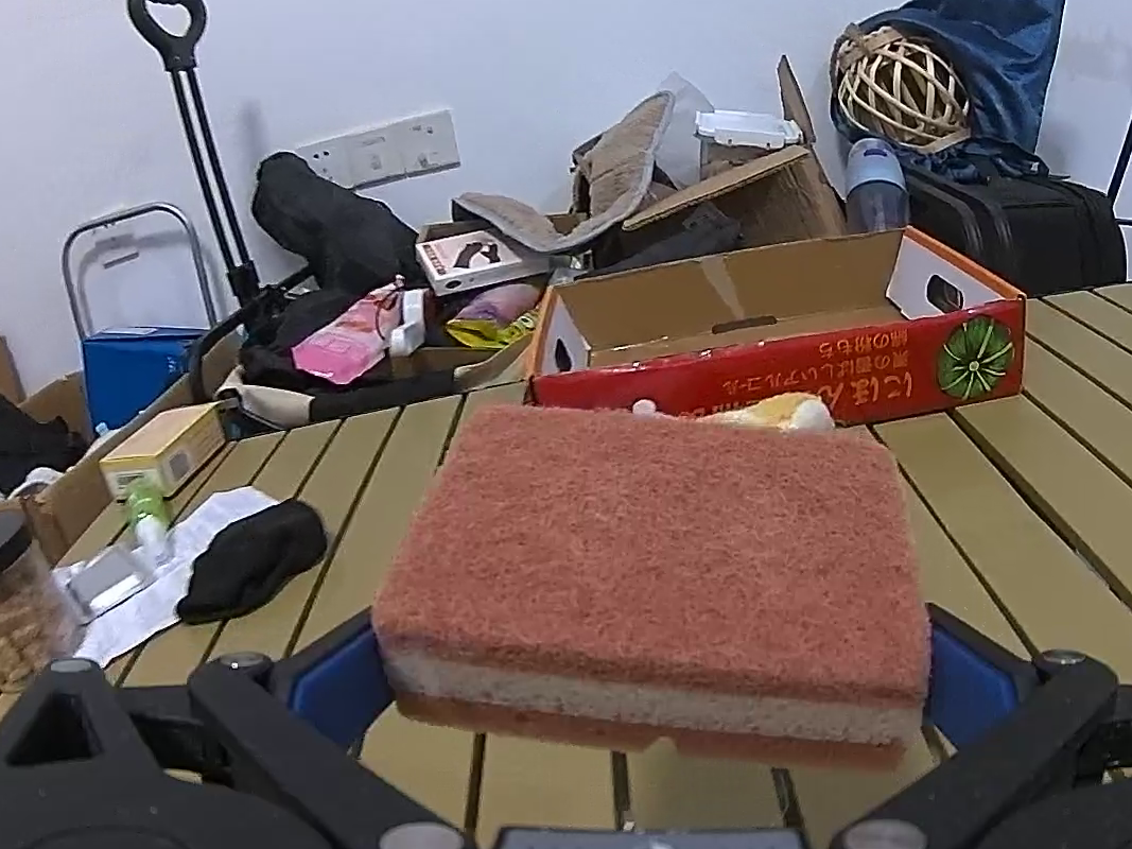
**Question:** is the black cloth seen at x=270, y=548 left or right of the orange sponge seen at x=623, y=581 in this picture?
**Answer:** Left

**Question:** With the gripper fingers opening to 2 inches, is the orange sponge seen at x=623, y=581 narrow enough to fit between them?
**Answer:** Nope

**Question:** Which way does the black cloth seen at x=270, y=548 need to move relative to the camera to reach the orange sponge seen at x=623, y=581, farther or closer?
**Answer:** Closer

